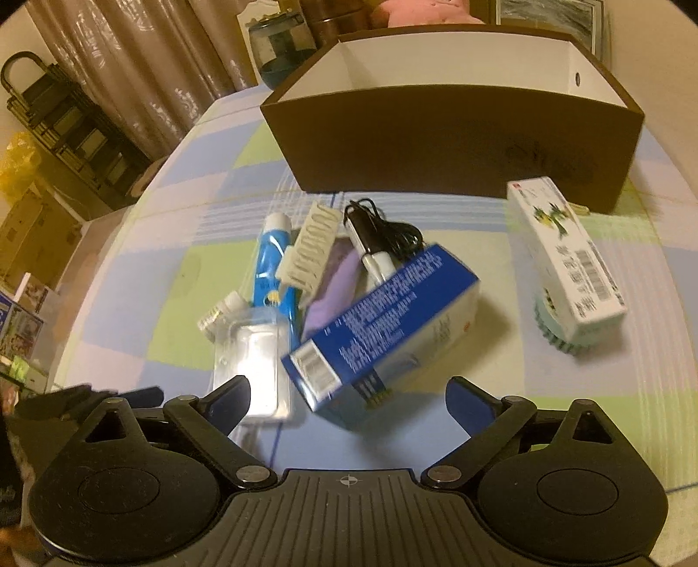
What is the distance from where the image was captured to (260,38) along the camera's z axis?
1.438 ft

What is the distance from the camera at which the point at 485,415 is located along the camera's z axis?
0.099 m

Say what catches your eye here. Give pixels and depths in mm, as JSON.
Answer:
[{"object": "brown box", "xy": [454, 148], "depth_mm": 245}, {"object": "green brush", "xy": [559, 332], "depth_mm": 176}]

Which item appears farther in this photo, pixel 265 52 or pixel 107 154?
pixel 107 154

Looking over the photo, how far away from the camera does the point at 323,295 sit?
0.800 ft

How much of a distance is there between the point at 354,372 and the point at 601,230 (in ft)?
0.864

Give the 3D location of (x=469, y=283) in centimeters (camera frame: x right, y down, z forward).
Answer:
(6.7, -1.1, 17.3)

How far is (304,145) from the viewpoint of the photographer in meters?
0.289

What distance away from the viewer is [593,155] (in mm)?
191

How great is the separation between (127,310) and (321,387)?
1.054 feet

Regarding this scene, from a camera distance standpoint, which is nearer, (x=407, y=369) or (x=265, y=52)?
(x=407, y=369)

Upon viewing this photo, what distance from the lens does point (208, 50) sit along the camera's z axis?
1149 millimetres

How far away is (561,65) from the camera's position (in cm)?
28.6

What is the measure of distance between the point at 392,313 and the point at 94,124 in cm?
248.2

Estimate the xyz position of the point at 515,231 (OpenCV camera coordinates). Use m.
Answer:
(0.148, -0.063, 0.258)

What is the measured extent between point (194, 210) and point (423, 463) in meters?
0.414

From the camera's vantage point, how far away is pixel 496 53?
0.316 m

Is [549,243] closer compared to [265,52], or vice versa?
[549,243]
